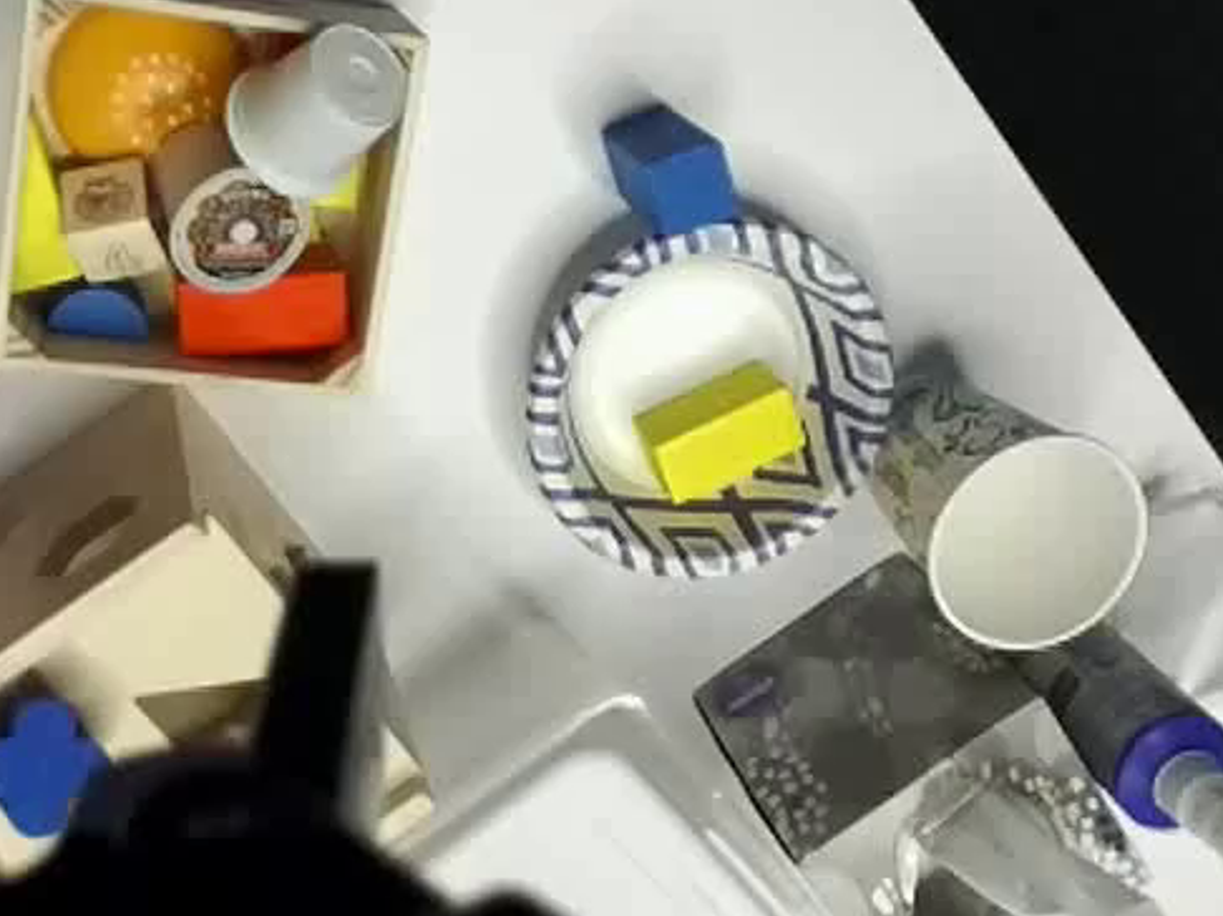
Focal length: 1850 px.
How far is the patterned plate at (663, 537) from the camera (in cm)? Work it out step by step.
Real size ≈ 15.7 cm
Edge pixels: (526, 444), (892, 361)
Size in pixels = √((892 - 526)² + (444 - 361)²) = 375 px
Depth = focal length × real size / size in pixels = 1850 × 15.7 / 375 = 77.5 cm
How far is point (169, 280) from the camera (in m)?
0.667
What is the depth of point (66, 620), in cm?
56.7
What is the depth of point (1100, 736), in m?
0.721
